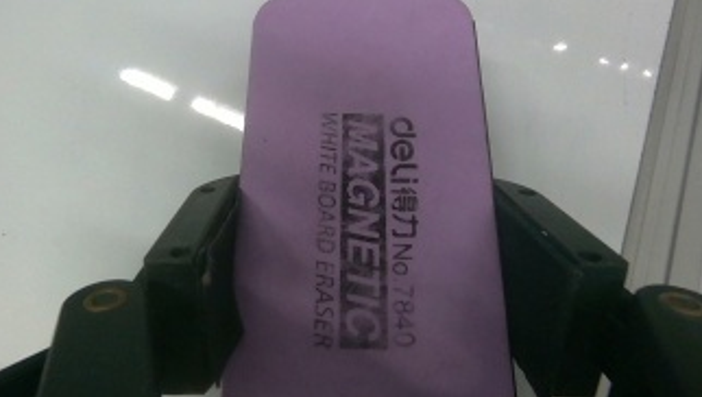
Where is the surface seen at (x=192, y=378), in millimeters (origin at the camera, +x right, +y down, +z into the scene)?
(-24, 27, 69)

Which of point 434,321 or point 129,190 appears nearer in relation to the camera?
point 434,321

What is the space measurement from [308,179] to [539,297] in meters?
0.041

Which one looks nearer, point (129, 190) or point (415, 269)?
point (415, 269)

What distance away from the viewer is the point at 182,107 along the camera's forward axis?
0.431 ft

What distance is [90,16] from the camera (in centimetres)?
14.0

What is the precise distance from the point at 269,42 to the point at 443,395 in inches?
2.73

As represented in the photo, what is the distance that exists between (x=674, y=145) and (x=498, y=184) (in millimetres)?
76

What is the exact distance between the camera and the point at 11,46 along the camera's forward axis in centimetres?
13.5

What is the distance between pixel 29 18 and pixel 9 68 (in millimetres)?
18

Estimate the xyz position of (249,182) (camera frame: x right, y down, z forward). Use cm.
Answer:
(-1.8, -0.3, 8.2)

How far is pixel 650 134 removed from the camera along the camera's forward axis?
13.4 cm

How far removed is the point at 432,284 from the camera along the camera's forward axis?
0.078 m

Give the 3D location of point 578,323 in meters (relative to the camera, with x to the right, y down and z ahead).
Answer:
(0.031, 0.017, 0.069)

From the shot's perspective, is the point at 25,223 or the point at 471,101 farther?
the point at 25,223

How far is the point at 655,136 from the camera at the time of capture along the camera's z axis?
13.4 cm

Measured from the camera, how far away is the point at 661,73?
5.54 inches

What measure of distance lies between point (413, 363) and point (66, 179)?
10.4 centimetres

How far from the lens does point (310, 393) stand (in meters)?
0.074

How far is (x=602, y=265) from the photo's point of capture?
0.066 metres

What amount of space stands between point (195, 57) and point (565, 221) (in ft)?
0.359
